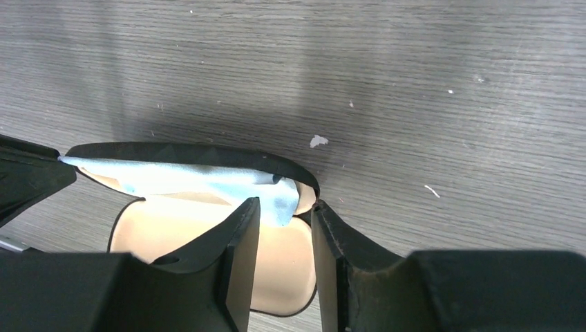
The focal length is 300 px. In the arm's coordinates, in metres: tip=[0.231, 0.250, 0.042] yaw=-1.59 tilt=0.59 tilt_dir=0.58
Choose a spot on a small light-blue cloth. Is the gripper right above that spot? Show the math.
Small light-blue cloth: pixel (147, 179)
Spot straight below the gripper: (289, 198)
Offset right in the image ≈ -0.087 m
Offset up in the image ≈ 0.001 m
Image right, in the arm's axes = (cos(yaw), sin(yaw)) = (cos(-1.59), sin(-1.59)) = (-0.019, -1.000)
Image up, in the arm's axes = (-sin(yaw), cos(yaw)) = (1.000, -0.019)
Move = offset right * image right + offset up * image up = -0.087 * (-0.019, -1.000) + 0.001 * (1.000, -0.019) = (0.003, 0.087) m
New position = tip + move = (0.231, 0.250) + (0.003, 0.087) = (0.234, 0.337) m
Length of the move = sqrt(0.003^2 + 0.087^2) = 0.087 m
Lined up (within 0.02 m)? 0.087 >= 0.02, so no
